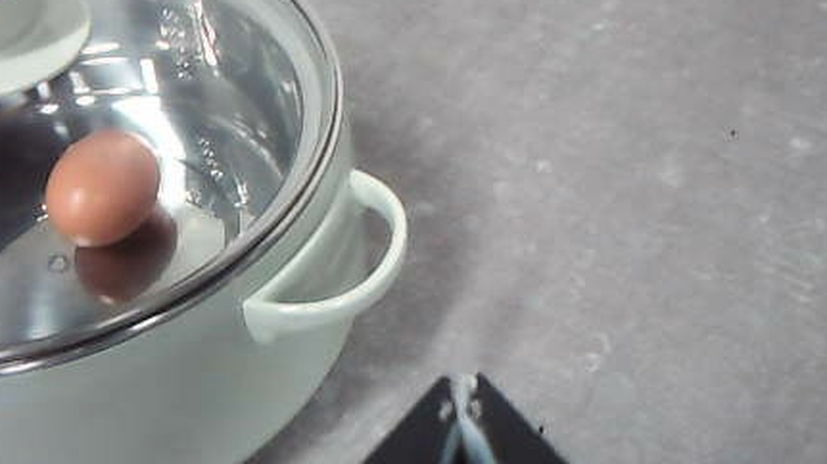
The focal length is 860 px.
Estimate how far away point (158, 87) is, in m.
0.41
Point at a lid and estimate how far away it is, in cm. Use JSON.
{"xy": [198, 56], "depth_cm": 39.9}
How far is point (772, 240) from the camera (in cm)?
47.3
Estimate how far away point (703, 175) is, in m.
0.50
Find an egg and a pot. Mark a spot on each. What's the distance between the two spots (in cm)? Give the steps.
Egg: at (104, 181), depth ≈ 36.4 cm
Pot: at (35, 382), depth ≈ 25.9 cm
Difference in the image plane ≈ 7.0 cm
Depth difference = 36.4 - 25.9 = 10.5 cm
Total distance = √(difference in the image plane² + depth difference²) = √(7.0² + 10.5²) = 12.6 cm
